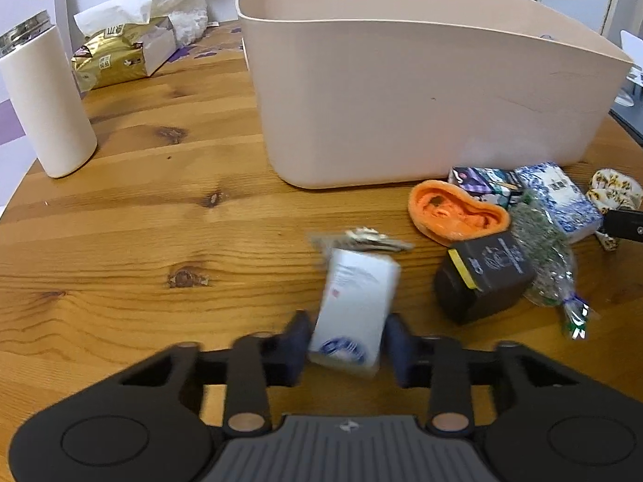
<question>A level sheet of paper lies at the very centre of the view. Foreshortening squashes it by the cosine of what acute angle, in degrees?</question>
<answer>39 deg</answer>
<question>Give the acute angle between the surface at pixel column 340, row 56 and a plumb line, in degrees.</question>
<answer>6 deg</answer>
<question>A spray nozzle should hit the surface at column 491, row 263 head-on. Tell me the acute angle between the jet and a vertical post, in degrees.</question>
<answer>0 deg</answer>
